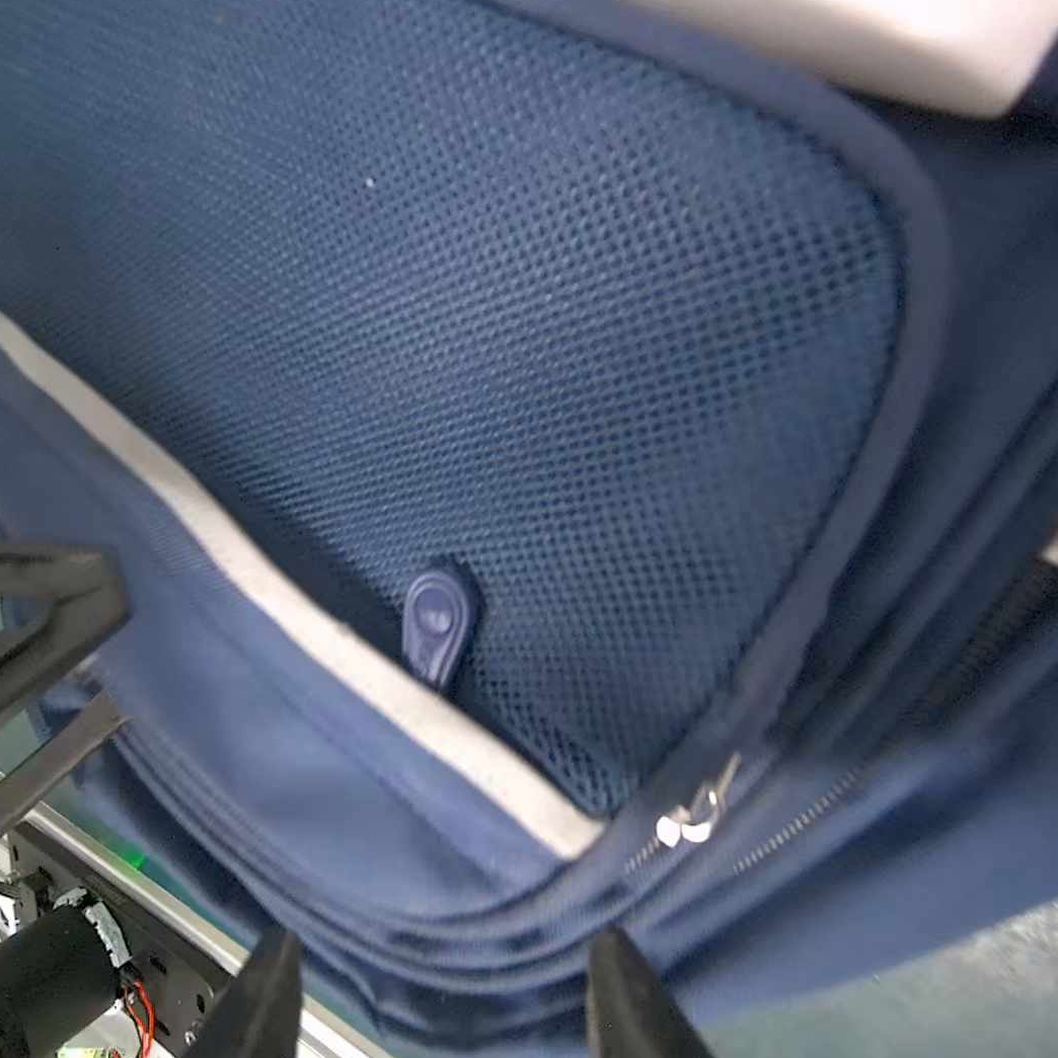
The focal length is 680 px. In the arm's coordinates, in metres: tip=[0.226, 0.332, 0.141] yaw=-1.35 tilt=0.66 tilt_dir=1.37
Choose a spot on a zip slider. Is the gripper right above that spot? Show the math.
Zip slider: at (689, 822)
Where the gripper would land: (516, 870)
Error right in the image ≈ 0.025 m
Error up in the image ≈ 0.012 m
Image right, in the arm's axes = (cos(yaw), sin(yaw)) = (cos(-1.35), sin(-1.35)) = (0.219, -0.976)
Image up, in the arm's axes = (-sin(yaw), cos(yaw)) = (0.976, 0.219)
Move = error right × image right + error up × image up = 0.025 × (0.219, -0.976) + 0.012 × (0.976, 0.219) = (0.017, -0.022) m
Goal = tip + move = (0.226, 0.332) + (0.017, -0.022) = (0.243, 0.310) m
Length of the move = √(0.017² + (-0.022)²) = 0.028 m
Lined up (within 0.02 m)? 0.028 ≥ 0.02, so no
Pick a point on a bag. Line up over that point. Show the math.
Bag: at (831, 438)
Where the gripper would land: (516, 870)
Error right in the image ≈ 0.040 m
Error up in the image ≈ 0.067 m
Image right, in the arm's axes = (cos(yaw), sin(yaw)) = (cos(-1.35), sin(-1.35)) = (0.219, -0.976)
Image up, in the arm's axes = (-sin(yaw), cos(yaw)) = (0.976, 0.219)
Move = error right × image right + error up × image up = 0.040 × (0.219, -0.976) + 0.067 × (0.976, 0.219) = (0.074, -0.024) m
Goal = tip + move = (0.226, 0.332) + (0.074, -0.024) = (0.300, 0.308) m
Length of the move = √(0.074² + (-0.024)²) = 0.078 m
Lined up before moving (within 0.02 m)? 0.078 ≥ 0.02, so no
